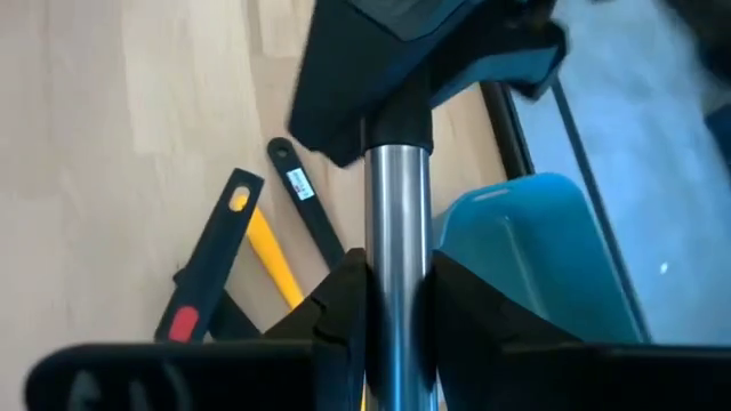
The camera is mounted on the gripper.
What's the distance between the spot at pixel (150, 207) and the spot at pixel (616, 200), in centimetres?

193.3 centimetres

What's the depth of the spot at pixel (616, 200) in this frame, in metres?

1.686 metres

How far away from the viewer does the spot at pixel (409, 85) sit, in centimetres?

9.7 centimetres

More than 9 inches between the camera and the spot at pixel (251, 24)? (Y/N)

Y

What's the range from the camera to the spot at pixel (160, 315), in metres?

0.251 metres

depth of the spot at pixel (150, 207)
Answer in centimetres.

26.4 centimetres

